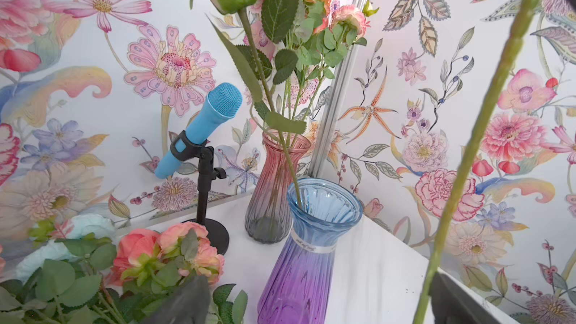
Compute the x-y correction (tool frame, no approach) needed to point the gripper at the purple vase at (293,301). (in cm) 3.6 centimetres to the left and 22.5 centimetres down.
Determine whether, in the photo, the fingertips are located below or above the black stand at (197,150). Below.
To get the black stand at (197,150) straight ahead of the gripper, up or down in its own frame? Down.
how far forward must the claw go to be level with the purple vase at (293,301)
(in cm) About 14.4 centimetres.
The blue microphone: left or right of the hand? Left.
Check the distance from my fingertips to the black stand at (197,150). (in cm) About 37.8 centimetres.
